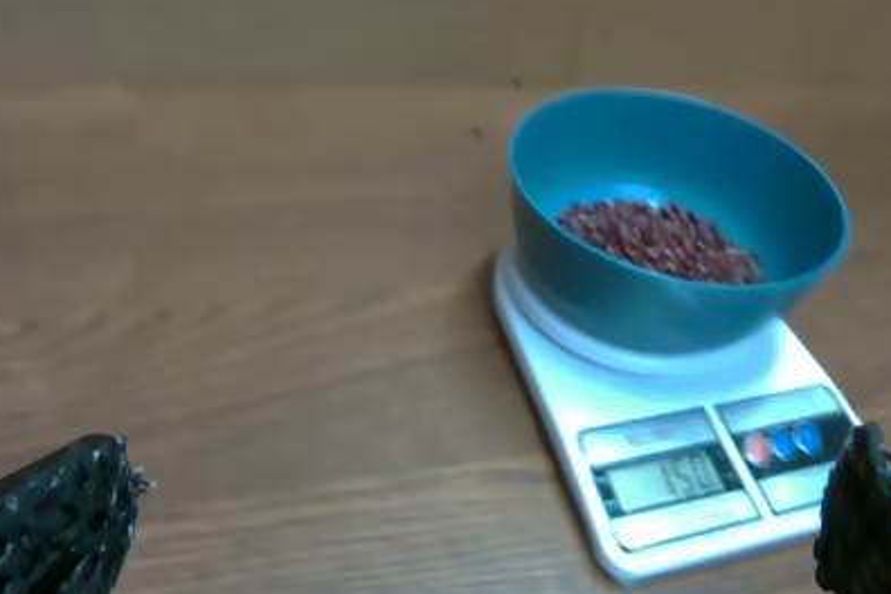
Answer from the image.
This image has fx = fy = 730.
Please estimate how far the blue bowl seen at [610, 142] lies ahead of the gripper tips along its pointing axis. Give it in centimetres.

33.8 centimetres.

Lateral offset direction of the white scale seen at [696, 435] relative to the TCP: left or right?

Right.

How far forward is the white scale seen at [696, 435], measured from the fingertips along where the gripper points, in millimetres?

189 millimetres.

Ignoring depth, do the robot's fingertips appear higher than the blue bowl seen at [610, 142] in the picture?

No.

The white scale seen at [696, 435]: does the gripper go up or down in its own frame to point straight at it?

Down.

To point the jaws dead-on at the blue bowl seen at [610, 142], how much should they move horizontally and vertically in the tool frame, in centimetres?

Right: 7.0 centimetres / down: 7.7 centimetres.

